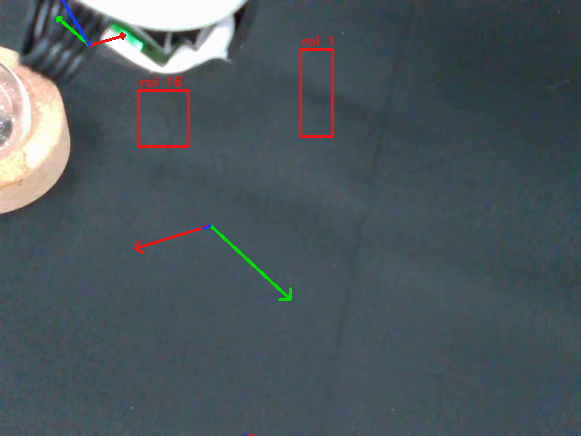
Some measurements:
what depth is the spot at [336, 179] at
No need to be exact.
329 mm.
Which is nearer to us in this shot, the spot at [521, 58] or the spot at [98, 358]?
The spot at [98, 358].
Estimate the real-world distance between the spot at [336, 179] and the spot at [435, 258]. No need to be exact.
75 mm.
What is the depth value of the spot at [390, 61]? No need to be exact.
373 mm.
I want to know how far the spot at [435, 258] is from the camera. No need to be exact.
330 mm.
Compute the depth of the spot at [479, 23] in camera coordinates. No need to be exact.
410 mm.
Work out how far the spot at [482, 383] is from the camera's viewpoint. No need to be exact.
310 mm.
